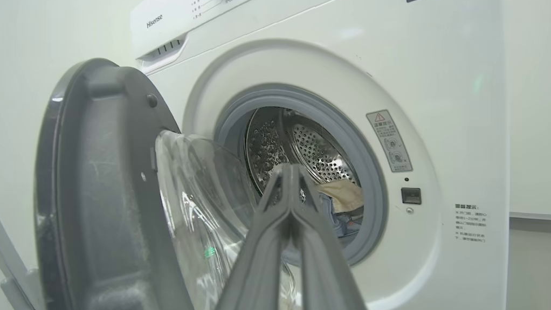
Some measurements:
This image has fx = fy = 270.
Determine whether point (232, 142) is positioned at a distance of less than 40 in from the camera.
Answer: Yep
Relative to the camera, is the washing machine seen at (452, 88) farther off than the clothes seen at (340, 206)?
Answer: Nope
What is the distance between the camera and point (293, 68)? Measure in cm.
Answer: Roughly 31.9 cm.
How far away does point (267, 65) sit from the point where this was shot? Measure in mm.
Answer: Roughly 336 mm from the viewpoint.
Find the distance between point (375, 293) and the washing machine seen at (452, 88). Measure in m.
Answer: Somewhere around 0.301 m.
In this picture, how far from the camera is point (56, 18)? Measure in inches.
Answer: That's 33.9 in.
